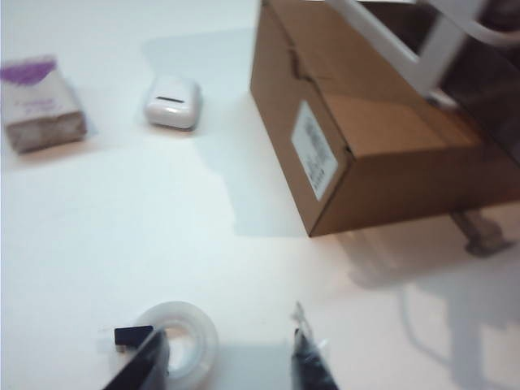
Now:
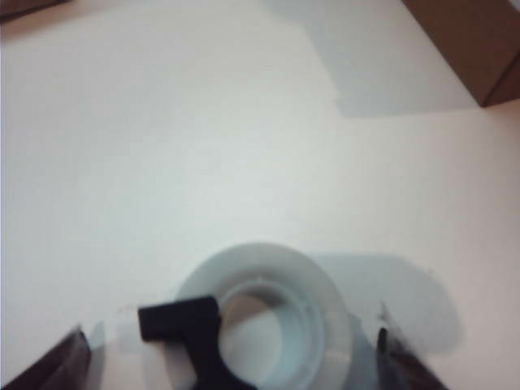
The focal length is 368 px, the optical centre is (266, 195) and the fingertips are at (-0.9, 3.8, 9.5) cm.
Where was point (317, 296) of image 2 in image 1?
[203, 330]
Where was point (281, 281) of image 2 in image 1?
[186, 321]
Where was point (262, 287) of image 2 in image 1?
[177, 324]
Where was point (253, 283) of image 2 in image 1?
[172, 322]
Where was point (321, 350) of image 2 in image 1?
[199, 356]
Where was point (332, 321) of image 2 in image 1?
[208, 343]
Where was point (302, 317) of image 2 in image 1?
[194, 340]
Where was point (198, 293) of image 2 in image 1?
[144, 324]
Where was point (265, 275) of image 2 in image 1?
[178, 318]
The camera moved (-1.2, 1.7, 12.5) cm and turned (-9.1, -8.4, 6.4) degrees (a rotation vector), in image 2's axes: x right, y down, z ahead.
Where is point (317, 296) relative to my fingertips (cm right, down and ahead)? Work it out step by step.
Same point in image 1: (203, 330)
Lens distortion: small
With the camera's turn undone = (203, 330) rotated by (9.1, 8.4, -6.4) degrees = (270, 269)
Disparity in x = 270 - 317 = -47 px
Pixels from centre = 270 - 266 = 4 px
Depth = (focal length · move right - pixels from centre · move ahead) / disparity = (368 · (-1.2) - 4 · 12.5) / (-47) = (-441.6 - 50) / (-47) = -491.6 / (-47) = 10.5 cm
Right of the camera = (x - centre x) · depth / focal length = (317 - 266) · 10.5 / 368 = 1.5 cm
Down from the camera = (y - centre y) · depth / focal length = (296 - 195) · 10.5 / 368 = 2.9 cm
From the fingertips = (right, down, depth) - fingertips = (1.5, 2.9, 10.5) - (-0.9, 3.8, 9.5) = (2.4, -0.9, 1.0) cm
Is that point where the fingertips would close? maybe
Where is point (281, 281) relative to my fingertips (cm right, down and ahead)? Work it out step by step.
Same point in image 1: (186, 321)
Lens distortion: small
With the camera's turn undone = (186, 321) rotated by (9.1, 8.4, -6.4) degrees = (254, 262)
Disparity in x = 254 - 281 = -27 px
Pixels from centre = 254 - 266 = -12 px
Depth = (focal length · move right - pixels from centre · move ahead) / disparity = (368 · (-1.2) - (-12) · 12.5) / (-27) = (-441.6 - (-150)) / (-27) = -291.6 / (-27) = 10.8 cm
Right of the camera = (x - centre x) · depth / focal length = (281 - 266) · 10.8 / 368 = 0.4 cm
Down from the camera = (y - centre y) · depth / focal length = (281 - 195) · 10.8 / 368 = 2.5 cm
From the fingertips = (right, down, depth) - fingertips = (0.4, 2.5, 10.8) - (-0.9, 3.8, 9.5) = (1.3, -1.3, 1.3) cm
Is that point where the fingertips would close? no
